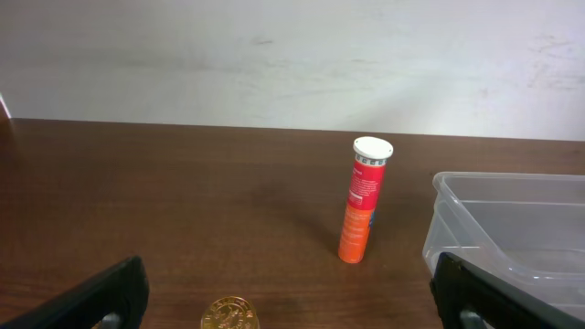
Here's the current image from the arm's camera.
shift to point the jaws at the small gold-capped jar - left 54 mm, down 158 mm
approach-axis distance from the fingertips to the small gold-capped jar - 102 mm
